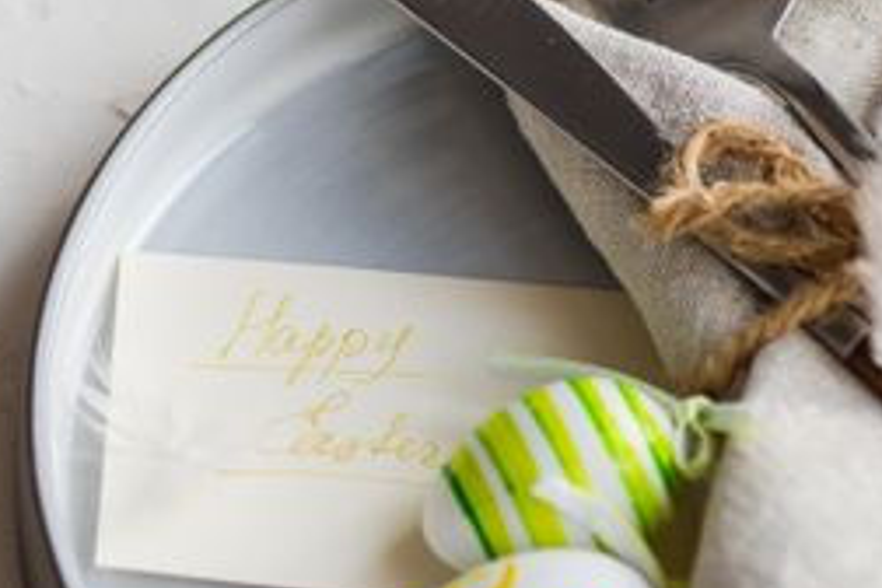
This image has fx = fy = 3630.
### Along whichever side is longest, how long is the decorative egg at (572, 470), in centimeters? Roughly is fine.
5cm

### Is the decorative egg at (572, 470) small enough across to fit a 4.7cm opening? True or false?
true

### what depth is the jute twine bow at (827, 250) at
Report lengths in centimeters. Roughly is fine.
52cm

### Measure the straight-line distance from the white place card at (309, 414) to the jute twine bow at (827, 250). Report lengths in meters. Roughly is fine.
0.08m

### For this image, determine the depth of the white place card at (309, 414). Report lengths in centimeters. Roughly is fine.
54cm

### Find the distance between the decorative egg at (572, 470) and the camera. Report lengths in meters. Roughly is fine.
0.50m

